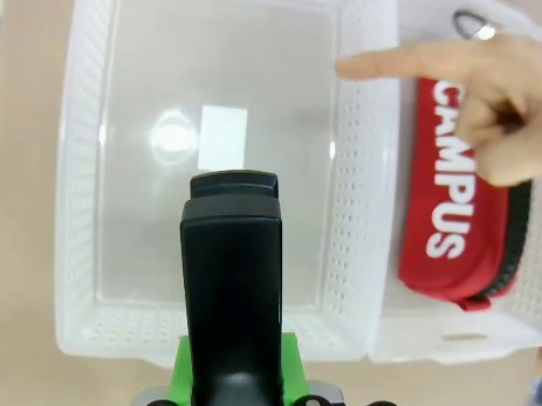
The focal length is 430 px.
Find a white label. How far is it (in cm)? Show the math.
Location: (223, 123)
Edges: (200, 137), (245, 140)
Size in pixels = √((245 − 200)² + (140 − 137)²) = 45 px
True size ≈ 3.5 cm
Depth = focal length × true size ÷ size in pixels = 430 × 3.5 ÷ 45 = 33.4 cm
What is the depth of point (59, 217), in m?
0.248
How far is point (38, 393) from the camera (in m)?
0.336
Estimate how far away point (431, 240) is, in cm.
31.9
